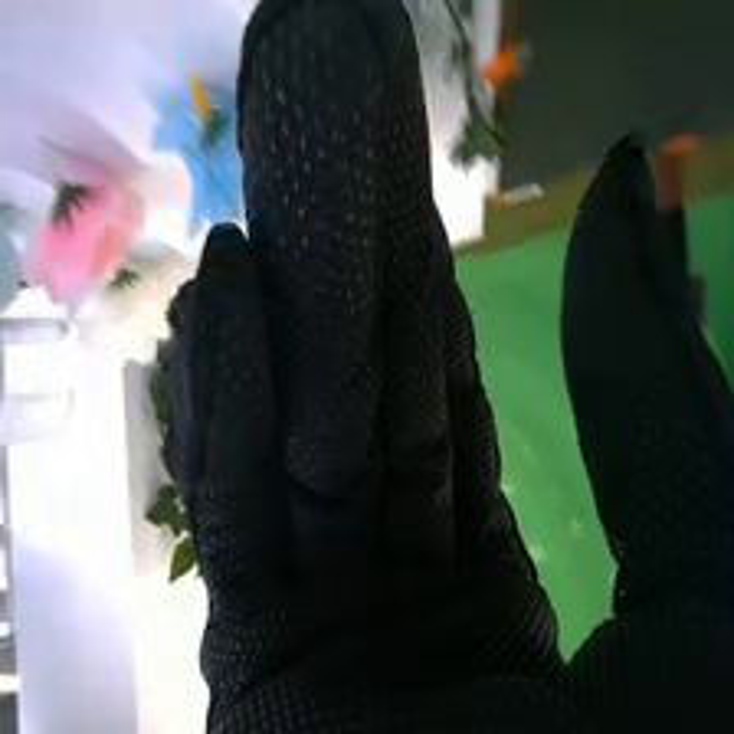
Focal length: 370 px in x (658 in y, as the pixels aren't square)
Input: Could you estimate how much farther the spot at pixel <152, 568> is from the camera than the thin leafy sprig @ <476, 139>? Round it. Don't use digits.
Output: Two hundred fifty-four centimetres
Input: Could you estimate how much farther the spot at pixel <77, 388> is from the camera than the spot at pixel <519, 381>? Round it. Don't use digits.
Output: One hundred forty-nine centimetres
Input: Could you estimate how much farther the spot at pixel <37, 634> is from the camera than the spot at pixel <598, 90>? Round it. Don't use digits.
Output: Two hundred forty-seven centimetres
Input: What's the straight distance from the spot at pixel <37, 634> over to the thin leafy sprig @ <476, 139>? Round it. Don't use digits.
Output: Three hundred sixty-six centimetres
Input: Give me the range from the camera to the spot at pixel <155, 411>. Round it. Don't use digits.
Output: Two hundred eighty-seven centimetres
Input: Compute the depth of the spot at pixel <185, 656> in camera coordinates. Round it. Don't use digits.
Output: Two hundred ninety-six centimetres
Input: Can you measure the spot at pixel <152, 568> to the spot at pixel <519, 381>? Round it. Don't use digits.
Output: Two hundred seventy-five centimetres
